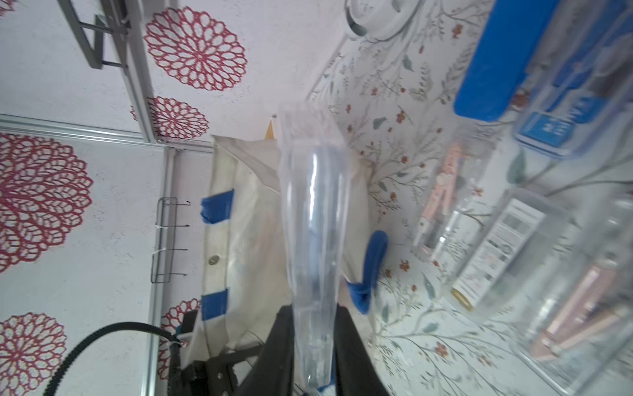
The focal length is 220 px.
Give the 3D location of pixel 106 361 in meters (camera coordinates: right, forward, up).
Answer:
(-0.561, 0.592, -0.406)

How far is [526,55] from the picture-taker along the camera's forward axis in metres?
0.195

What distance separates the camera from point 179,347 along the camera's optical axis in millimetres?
318

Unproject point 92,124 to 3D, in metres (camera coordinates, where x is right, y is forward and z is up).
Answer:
(-0.684, 0.670, 0.208)

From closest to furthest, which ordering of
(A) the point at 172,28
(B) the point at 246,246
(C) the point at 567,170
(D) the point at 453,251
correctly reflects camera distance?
(C) the point at 567,170, (D) the point at 453,251, (B) the point at 246,246, (A) the point at 172,28

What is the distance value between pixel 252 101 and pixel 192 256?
0.509m

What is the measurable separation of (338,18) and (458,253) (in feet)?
1.602

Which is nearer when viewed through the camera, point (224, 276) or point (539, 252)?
point (539, 252)

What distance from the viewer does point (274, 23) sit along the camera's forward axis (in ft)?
1.552

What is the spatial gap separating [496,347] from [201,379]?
0.330 m

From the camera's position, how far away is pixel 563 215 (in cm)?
17.9

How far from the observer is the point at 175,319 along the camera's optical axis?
0.685 meters

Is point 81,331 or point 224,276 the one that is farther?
point 81,331

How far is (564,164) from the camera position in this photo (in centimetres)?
18.4

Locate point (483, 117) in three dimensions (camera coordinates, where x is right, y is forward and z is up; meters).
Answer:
(0.166, 0.223, 0.074)

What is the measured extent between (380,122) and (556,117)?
21.7 centimetres

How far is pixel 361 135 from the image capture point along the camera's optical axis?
41.3 centimetres

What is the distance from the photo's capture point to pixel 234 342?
0.317 meters

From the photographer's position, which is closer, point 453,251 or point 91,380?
point 453,251

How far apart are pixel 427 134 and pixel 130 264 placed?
2.747 ft

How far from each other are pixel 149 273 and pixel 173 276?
67mm

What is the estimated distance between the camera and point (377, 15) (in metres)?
0.322

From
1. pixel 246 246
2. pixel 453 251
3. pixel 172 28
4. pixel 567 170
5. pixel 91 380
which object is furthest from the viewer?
pixel 91 380
